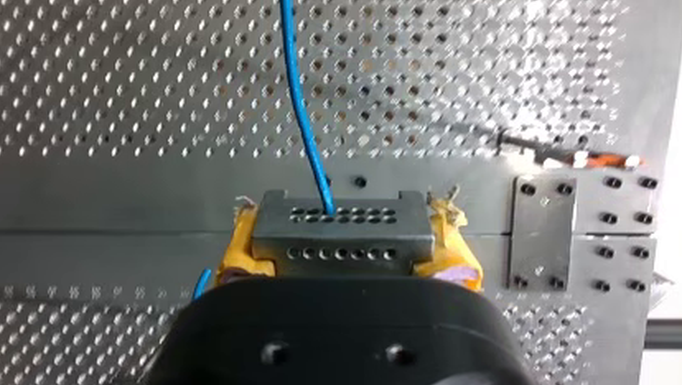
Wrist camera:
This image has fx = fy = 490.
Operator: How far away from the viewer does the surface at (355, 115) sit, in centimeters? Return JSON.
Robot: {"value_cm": 42.8}
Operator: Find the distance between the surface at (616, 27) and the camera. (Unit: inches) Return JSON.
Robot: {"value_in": 16.3}
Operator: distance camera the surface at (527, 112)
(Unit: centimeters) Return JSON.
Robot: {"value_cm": 42.4}
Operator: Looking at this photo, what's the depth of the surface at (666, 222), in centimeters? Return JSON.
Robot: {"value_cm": 45.6}
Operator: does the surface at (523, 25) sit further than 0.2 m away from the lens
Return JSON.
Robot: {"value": true}
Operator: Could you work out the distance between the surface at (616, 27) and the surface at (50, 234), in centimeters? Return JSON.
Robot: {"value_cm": 52.3}
